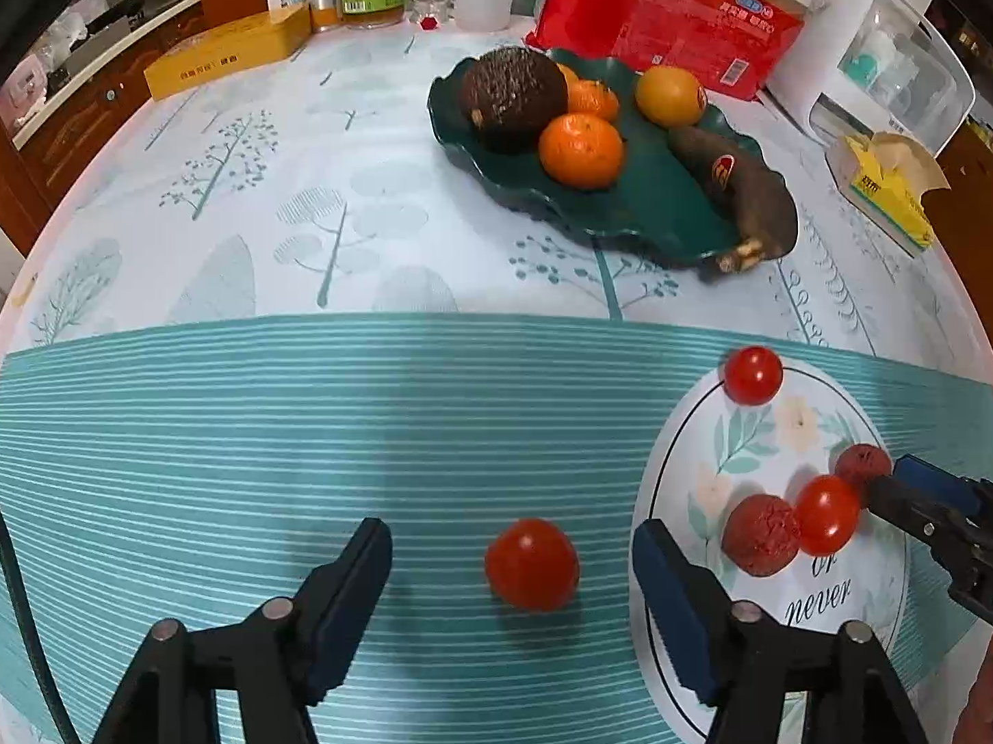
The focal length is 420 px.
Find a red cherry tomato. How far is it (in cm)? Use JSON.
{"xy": [530, 561], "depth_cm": 11.7}
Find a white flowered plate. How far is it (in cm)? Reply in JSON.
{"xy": [716, 453], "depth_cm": 16.2}
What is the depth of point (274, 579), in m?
0.124
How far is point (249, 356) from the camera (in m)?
0.151
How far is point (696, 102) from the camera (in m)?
0.217
